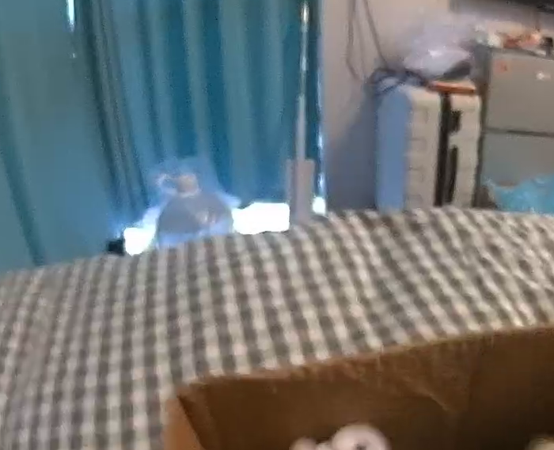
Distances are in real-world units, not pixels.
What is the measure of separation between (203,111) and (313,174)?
0.542m

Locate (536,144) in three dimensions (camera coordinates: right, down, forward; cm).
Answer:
(91.8, -34.0, 159.2)

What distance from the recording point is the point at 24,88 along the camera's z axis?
135.0cm

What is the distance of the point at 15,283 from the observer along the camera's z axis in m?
0.465

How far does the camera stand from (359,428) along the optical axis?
0.196 m

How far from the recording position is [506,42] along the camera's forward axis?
159.3cm

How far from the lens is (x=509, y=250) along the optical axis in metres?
0.398

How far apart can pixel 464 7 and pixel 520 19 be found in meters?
0.247

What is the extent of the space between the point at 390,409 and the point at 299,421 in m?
0.041

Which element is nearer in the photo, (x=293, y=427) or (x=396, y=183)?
(x=293, y=427)

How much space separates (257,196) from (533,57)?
1.267 meters

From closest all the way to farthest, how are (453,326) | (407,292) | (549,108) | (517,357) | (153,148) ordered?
1. (517,357)
2. (453,326)
3. (407,292)
4. (549,108)
5. (153,148)

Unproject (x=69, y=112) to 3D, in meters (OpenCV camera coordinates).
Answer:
(-0.779, -0.457, 1.699)

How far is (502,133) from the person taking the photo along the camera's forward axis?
1581 mm

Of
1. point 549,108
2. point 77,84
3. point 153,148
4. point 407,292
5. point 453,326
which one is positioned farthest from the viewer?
point 153,148

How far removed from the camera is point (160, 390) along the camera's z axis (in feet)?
1.010

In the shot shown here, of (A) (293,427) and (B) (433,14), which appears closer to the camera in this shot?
(A) (293,427)

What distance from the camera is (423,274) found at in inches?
14.99

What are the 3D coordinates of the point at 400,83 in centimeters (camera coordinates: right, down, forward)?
(41.9, -52.7, 168.0)

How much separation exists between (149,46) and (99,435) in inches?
74.39

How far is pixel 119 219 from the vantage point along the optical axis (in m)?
2.111

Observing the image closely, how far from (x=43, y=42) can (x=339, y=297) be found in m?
1.567

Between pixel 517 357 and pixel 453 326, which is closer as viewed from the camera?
pixel 517 357
